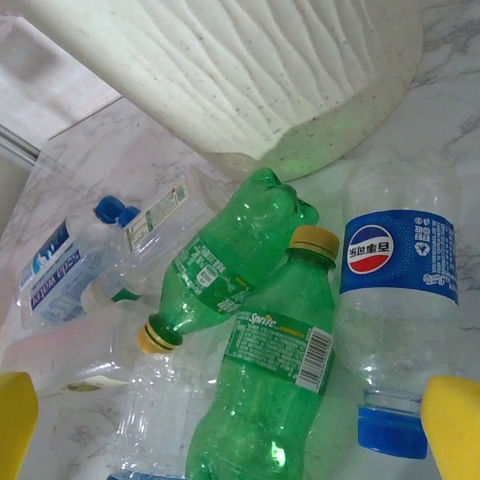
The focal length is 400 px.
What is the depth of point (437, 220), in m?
0.19
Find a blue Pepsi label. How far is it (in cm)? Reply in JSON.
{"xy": [397, 249], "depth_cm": 18.9}
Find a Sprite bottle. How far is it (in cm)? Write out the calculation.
Location: (250, 437)
Endpoints: (227, 346), (327, 373)
Span in pixels = sqrt((327 - 227)^2 + (373 - 346)^2) = 104 px
True span ≈ 5.5 cm
Distance = focal length * true span / span in pixels = 400 * 5.5 / 104 = 21.2 cm
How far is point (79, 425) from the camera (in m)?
0.36
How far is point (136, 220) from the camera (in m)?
0.34
